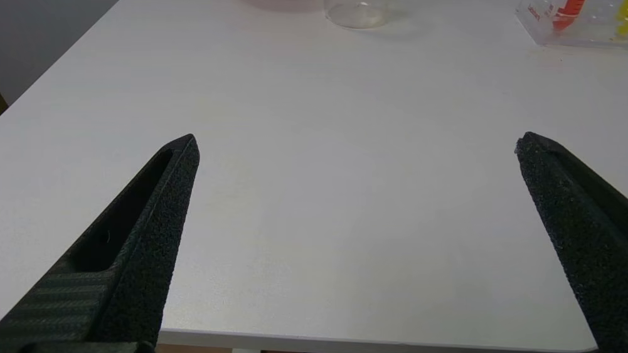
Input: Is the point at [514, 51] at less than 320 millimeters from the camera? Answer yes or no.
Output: no
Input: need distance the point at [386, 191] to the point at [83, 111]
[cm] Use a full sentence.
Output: The distance of the point at [386, 191] from the point at [83, 111] is about 25.6 centimeters.
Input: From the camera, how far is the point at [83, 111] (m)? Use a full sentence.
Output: Along the camera's viewing axis, the point at [83, 111] is 0.338 meters out.
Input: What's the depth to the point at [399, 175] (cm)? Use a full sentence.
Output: The point at [399, 175] appears at a camera distance of 29.4 centimeters.
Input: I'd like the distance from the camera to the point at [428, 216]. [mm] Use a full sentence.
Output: The camera is separated from the point at [428, 216] by 268 millimeters.
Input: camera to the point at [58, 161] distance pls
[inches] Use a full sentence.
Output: Looking through the camera, the point at [58, 161] is about 11.7 inches away.
